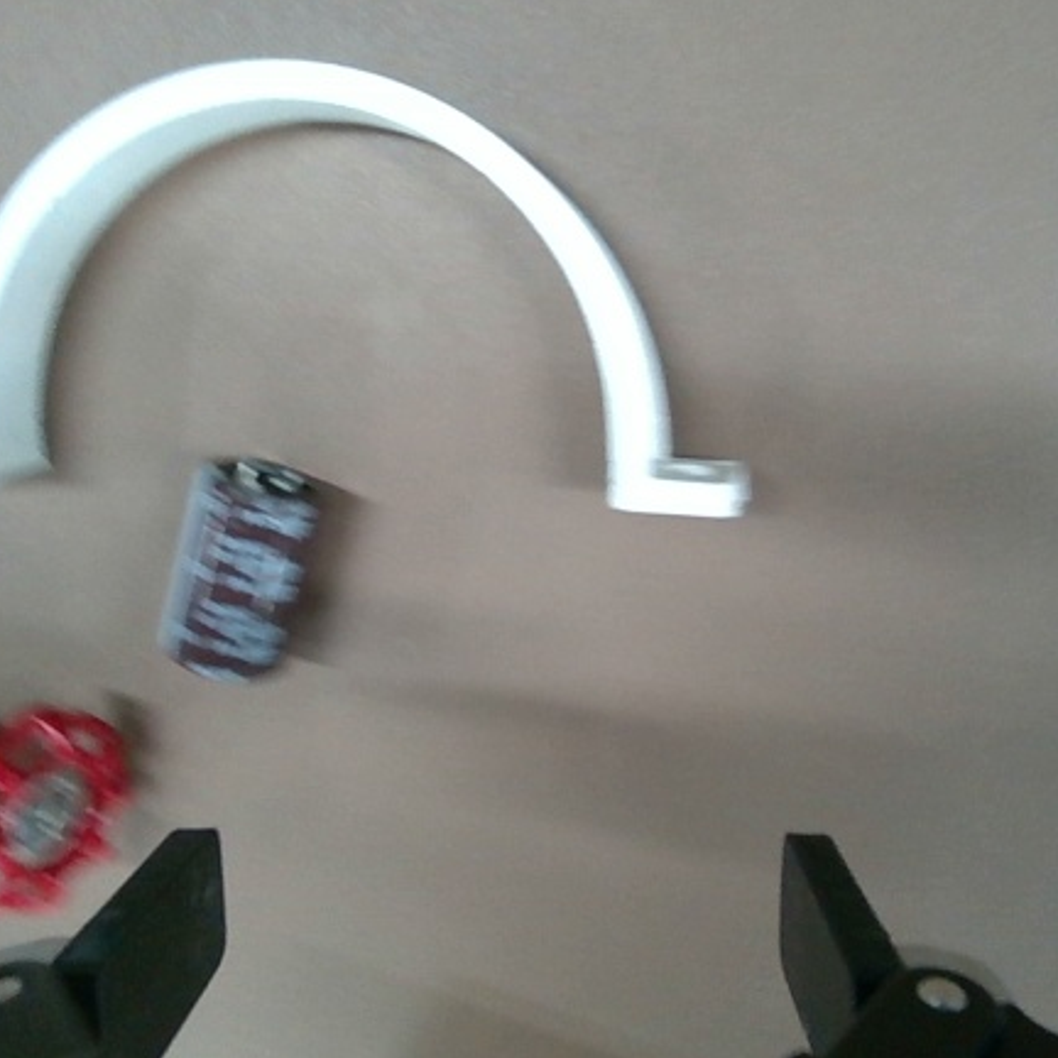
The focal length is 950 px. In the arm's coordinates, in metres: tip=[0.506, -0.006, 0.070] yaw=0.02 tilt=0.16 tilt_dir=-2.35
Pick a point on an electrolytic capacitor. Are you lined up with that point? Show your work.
Electrolytic capacitor: at (251, 520)
Going straight down, the gripper lands at: (556, 709)
Error right in the picture ≈ -0.063 m
Error up in the picture ≈ 0.054 m
Picture right, in the arm's axes = (cos(yaw), sin(yaw)) = (cos(0.02), sin(0.02)) = (1.000, 0.020)
Picture up, in the arm's axes = (-sin(yaw), cos(yaw)) = (-0.020, 1.000)
Move = error right × picture right + error up × picture up = -0.063 × (1.000, 0.020) + 0.054 × (-0.020, 1.000) = (-0.064, 0.053) m
New position = tip + move = (0.506, -0.006) + (-0.064, 0.053) = (0.442, 0.047) m
Length of the move = √((-0.064)² + 0.053²) = 0.083 m
Lined up (within 0.02 m)? 0.083 ≥ 0.02, so no
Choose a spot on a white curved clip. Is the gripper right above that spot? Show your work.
White curved clip: at (116, 153)
Going straight down, the gripper lands at: (556, 709)
Error right in the picture ≈ -0.090 m
Error up in the picture ≈ 0.133 m
Picture right, in the arm's axes = (cos(yaw), sin(yaw)) = (cos(0.02), sin(0.02)) = (1.000, 0.020)
Picture up, in the arm's axes = (-sin(yaw), cos(yaw)) = (-0.020, 1.000)
Move = error right × picture right + error up × picture up = -0.090 × (1.000, 0.020) + 0.133 × (-0.020, 1.000) = (-0.093, 0.131) m
New position = tip + move = (0.506, -0.006) + (-0.093, 0.131) = (0.413, 0.125) m
Length of the move = √((-0.093)² + 0.131²) = 0.161 m
Lined up (within 0.02 m)? 0.161 ≥ 0.02, so no
